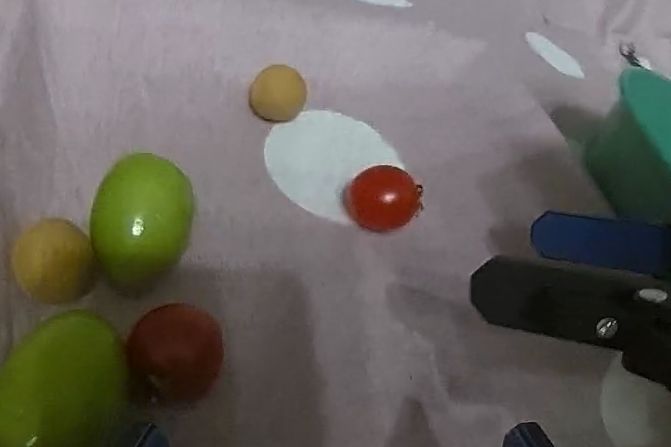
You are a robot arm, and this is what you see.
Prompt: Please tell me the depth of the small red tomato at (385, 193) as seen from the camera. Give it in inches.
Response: It's 7.9 in away.

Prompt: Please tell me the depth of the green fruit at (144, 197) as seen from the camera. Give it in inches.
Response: It's 5.8 in away.

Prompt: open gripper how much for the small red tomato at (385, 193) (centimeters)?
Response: Something like 2.9 cm.

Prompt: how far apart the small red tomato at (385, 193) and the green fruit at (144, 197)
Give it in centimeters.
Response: 9.4 cm

